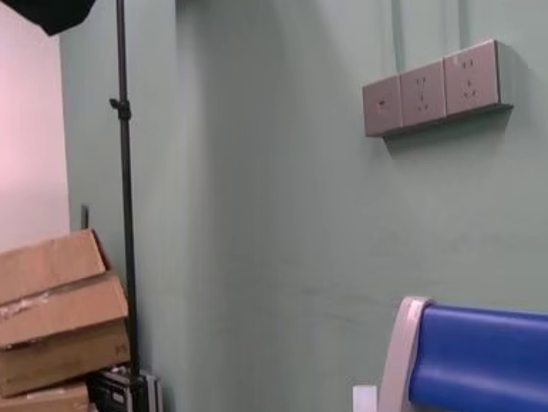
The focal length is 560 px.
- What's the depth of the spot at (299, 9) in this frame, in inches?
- 44.7 in or so.
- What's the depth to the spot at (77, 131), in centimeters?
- 245.6 cm from the camera.
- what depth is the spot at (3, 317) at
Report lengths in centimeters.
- 168.4 cm, roughly.
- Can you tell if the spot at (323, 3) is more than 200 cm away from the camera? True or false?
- False
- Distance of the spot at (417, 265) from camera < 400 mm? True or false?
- False
